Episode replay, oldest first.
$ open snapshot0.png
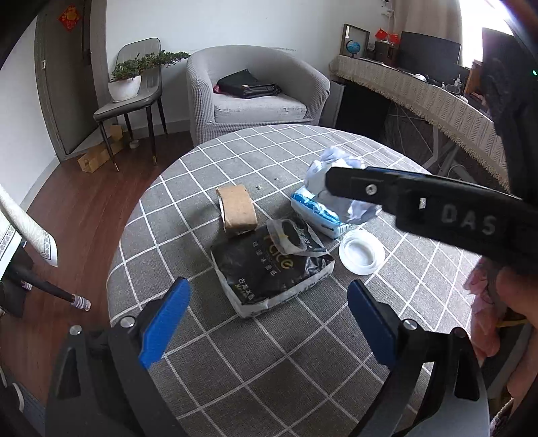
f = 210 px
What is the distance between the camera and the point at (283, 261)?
Close to 13.0 cm.
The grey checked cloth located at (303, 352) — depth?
It's 11.0 cm away.
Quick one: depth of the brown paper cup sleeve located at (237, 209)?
Looks like 13.7 cm.
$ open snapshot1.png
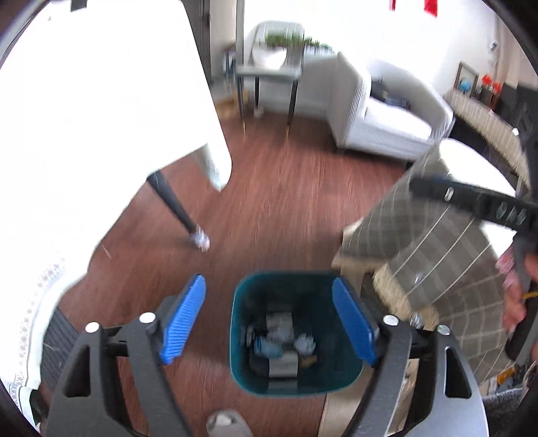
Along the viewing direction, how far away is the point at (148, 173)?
It's about 28.6 cm away.
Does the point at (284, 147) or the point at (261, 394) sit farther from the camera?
The point at (284, 147) lies farther out.
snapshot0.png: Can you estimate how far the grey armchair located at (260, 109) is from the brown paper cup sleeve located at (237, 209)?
Around 90.4 cm.
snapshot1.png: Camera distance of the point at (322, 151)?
116.9 cm, roughly.
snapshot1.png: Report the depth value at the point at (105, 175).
Maybe 19.8 cm.
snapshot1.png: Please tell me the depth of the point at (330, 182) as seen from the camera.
The depth is 98.5 cm.
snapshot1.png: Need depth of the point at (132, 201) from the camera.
The camera is 85.6 cm from the point at (132, 201).
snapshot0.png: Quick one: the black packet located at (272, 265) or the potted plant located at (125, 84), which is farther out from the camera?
Farther: the potted plant
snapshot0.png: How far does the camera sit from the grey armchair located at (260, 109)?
Depth: 87.2 cm.
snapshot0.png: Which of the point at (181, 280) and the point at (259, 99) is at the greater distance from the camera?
Looks like the point at (259, 99).
